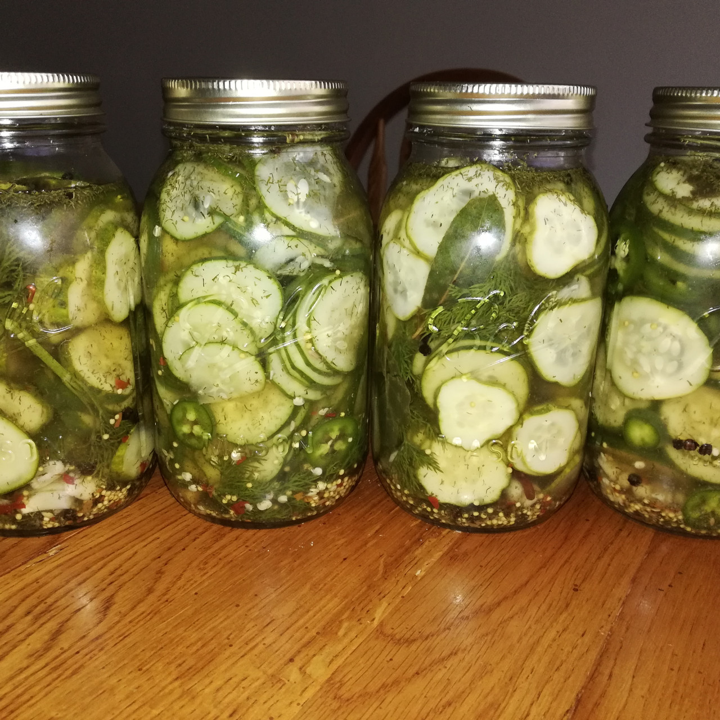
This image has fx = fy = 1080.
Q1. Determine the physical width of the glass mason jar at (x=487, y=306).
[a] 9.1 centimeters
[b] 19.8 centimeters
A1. a

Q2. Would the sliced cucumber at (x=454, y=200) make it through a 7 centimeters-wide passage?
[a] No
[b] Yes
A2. b

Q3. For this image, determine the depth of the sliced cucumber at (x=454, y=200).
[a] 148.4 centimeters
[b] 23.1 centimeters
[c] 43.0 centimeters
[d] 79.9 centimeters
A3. c

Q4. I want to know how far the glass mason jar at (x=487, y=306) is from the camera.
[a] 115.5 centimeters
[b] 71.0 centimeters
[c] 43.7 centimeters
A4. c

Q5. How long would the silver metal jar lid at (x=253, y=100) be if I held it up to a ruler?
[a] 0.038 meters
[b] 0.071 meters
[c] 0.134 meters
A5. b

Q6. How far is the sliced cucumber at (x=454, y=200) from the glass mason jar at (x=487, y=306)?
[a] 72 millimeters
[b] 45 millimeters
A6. b

